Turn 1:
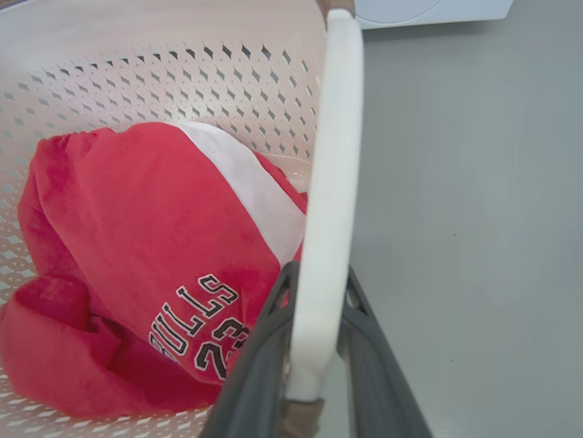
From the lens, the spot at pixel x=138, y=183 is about 16.8 centimetres away.
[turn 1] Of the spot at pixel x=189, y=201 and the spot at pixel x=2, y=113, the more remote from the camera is the spot at pixel x=2, y=113.
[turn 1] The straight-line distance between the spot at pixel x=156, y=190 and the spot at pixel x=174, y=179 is 1.1 centimetres.
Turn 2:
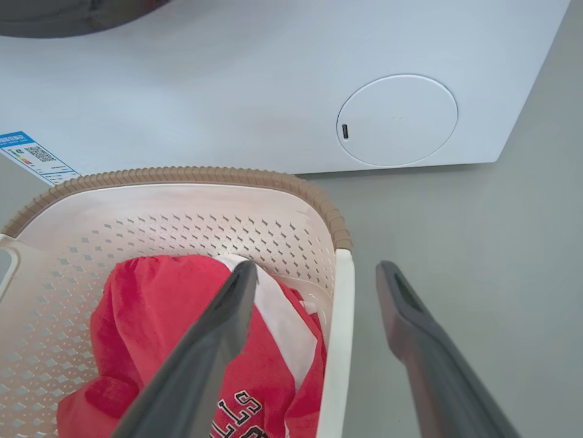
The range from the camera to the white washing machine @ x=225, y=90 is 30.2 centimetres.
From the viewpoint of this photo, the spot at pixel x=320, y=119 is 31.6 centimetres away.
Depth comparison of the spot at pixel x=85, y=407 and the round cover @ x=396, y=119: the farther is the round cover @ x=396, y=119.
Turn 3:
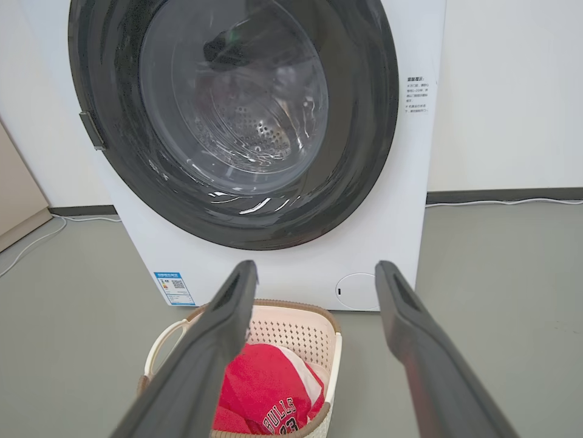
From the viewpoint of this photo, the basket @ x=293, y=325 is 57.7 centimetres away.
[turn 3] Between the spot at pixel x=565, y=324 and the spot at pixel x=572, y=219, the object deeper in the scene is the spot at pixel x=572, y=219.
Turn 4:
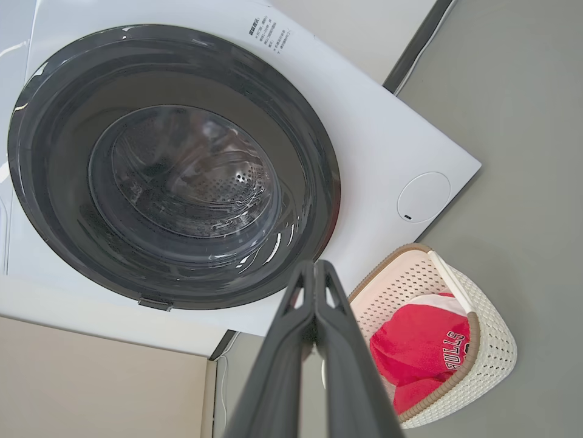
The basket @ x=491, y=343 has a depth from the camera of 35.7 centimetres.
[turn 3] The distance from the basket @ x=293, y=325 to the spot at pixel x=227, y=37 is 49.8 centimetres.
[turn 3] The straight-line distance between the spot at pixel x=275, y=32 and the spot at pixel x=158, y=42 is 17.9 centimetres.
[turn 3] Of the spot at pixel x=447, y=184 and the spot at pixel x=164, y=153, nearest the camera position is the spot at pixel x=164, y=153.
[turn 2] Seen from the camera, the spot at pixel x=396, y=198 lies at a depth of 36.0 centimetres.
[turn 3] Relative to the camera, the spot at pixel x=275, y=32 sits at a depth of 43.8 centimetres.
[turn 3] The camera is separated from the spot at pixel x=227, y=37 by 46.6 centimetres.
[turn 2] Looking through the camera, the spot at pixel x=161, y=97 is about 31.8 centimetres away.
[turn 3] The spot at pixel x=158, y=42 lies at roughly 47.6 centimetres from the camera.
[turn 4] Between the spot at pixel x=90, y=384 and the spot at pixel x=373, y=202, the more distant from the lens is the spot at pixel x=90, y=384.
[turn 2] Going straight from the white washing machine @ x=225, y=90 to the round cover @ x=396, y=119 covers 17.0 centimetres.
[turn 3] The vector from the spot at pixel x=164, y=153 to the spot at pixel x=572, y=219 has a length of 123.9 centimetres.
